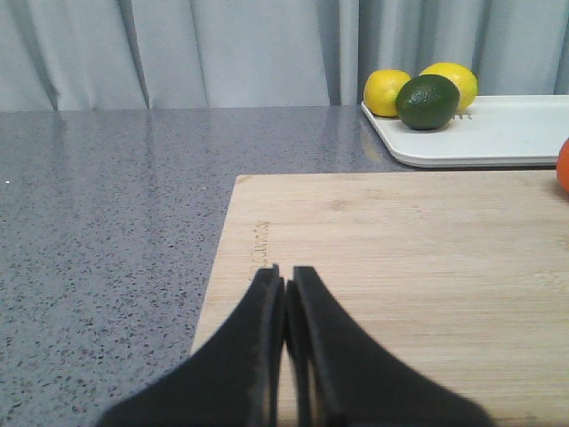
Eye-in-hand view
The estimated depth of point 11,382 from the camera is 194 millimeters.
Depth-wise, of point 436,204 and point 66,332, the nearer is point 66,332.
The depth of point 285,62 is 648 millimeters.
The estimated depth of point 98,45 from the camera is 615 millimeters.
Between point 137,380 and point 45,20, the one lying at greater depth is point 45,20.
